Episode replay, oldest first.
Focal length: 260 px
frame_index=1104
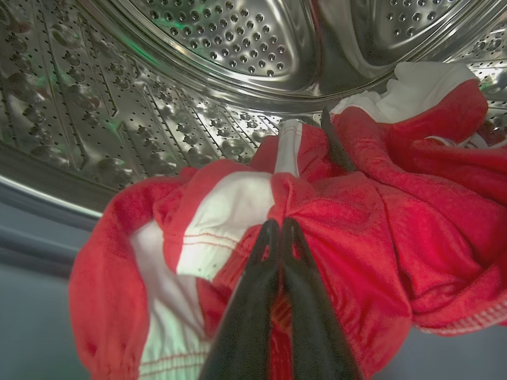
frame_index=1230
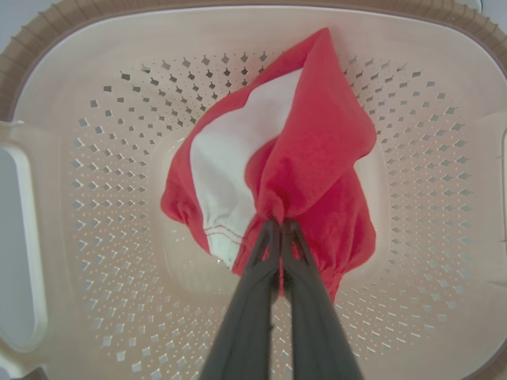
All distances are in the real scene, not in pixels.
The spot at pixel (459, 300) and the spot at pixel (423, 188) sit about 7.5 centimetres from each other.
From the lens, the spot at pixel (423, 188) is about 17.2 centimetres away.
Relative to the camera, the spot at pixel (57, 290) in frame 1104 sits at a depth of 12.8 centimetres.
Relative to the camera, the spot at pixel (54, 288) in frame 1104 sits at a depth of 12.8 centimetres.
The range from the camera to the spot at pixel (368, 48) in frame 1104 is 28.7 centimetres.
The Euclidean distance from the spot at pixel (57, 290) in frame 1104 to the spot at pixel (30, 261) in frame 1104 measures 1.9 centimetres.
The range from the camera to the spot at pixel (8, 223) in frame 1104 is 12.9 centimetres.
